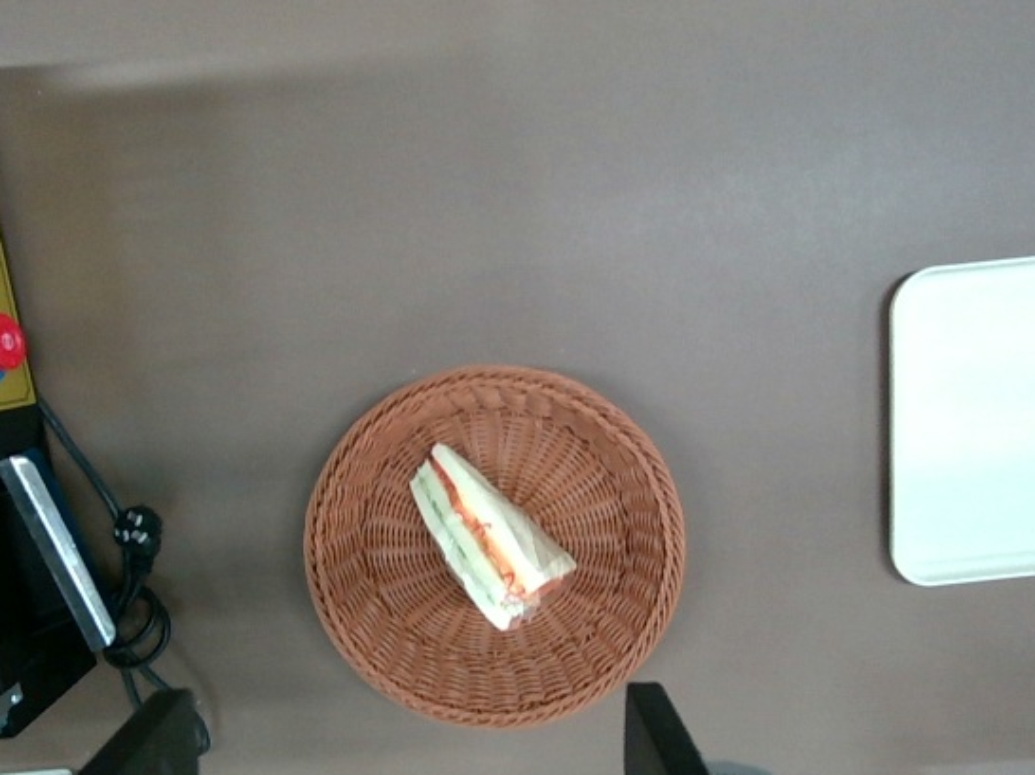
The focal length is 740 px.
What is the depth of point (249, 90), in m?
0.553
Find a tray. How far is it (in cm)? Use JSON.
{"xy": [1005, 419], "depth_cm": 59.9}
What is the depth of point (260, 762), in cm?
65.8
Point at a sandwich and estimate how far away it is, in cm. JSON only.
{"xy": [488, 542], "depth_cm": 53.6}
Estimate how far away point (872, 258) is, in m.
0.577
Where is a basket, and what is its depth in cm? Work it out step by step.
Location: (368, 620)
Opposite edges: (304, 546), (685, 546)
Span in pixels = 685 − 304 = 381 px
Physical span ≈ 29.4 cm
Distance = focal length × physical span ÷ span in pixels = 740 × 29.4 ÷ 381 = 57.1 cm
